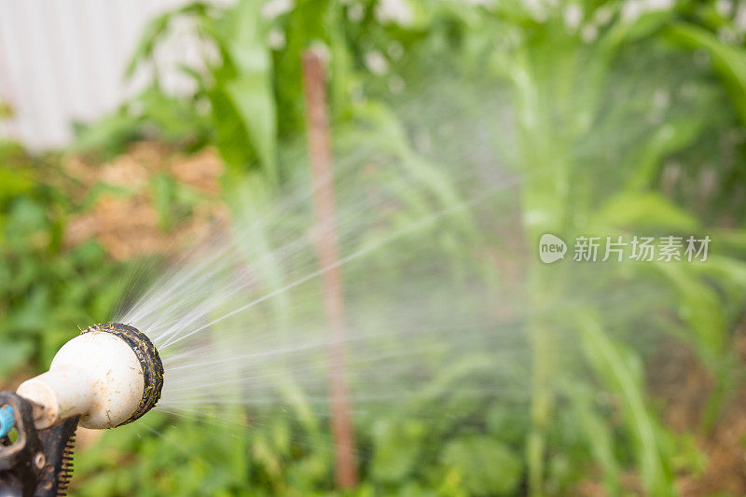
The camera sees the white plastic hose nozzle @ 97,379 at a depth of 21.9 in.
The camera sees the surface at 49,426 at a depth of 21.6 in.
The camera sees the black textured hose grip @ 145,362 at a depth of 22.4 in.
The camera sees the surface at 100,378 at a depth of 21.9 in.
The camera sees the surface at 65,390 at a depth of 21.6 in.
